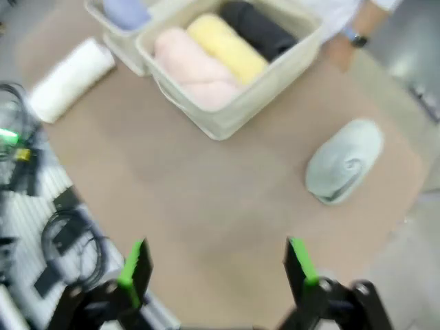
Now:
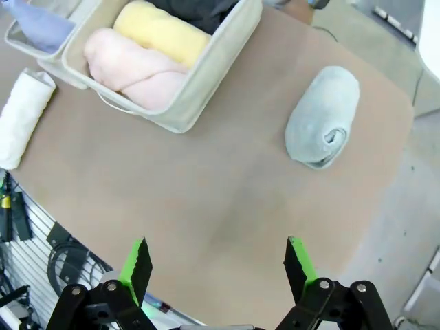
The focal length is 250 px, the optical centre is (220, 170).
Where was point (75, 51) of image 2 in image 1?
[149, 38]
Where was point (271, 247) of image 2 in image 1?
[268, 265]
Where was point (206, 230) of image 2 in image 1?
[214, 232]
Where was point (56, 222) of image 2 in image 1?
[68, 188]
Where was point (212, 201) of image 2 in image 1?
[227, 208]
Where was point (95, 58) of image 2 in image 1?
[164, 50]
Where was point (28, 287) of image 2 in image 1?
[17, 239]
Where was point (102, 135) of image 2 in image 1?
[145, 120]
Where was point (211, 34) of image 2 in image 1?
[269, 61]
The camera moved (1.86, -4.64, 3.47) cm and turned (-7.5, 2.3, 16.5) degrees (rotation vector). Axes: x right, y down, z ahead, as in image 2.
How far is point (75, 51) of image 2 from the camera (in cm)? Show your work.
Same point in image 1: (149, 38)
Lens distortion: too large to triangulate
Estimated depth ~ 32.2 cm
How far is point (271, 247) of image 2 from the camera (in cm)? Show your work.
Same point in image 1: (268, 265)
Lens distortion: too large to triangulate
Estimated depth ~ 40.5 cm
